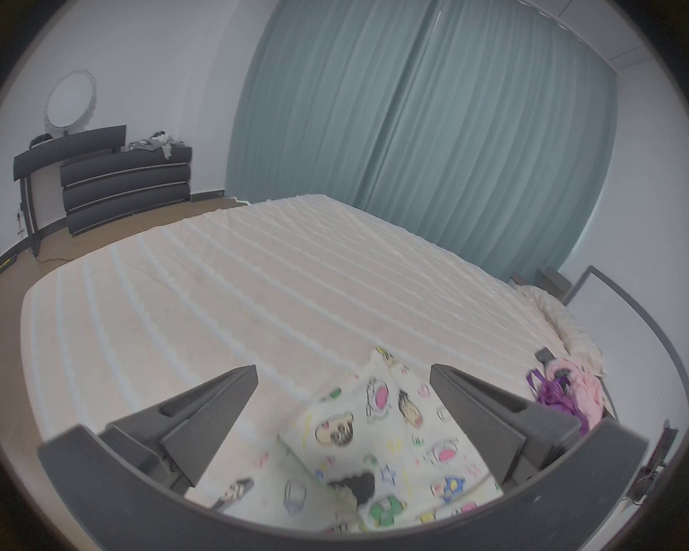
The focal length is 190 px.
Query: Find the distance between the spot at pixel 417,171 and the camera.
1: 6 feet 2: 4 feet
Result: 2
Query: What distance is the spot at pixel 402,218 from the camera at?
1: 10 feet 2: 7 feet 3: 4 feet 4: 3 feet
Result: 3
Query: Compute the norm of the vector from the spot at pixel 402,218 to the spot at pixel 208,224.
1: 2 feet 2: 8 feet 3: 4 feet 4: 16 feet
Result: 3
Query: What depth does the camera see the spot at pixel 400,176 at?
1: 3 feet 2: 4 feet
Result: 2
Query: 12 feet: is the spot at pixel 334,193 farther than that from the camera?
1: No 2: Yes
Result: 1
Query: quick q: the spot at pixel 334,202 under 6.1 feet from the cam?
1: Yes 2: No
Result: 1
